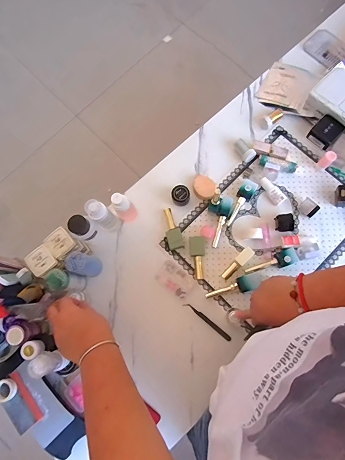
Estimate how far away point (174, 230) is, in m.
0.642
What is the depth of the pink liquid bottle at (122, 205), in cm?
62.7
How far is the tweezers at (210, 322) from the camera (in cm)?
61.0
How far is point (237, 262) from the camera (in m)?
0.606
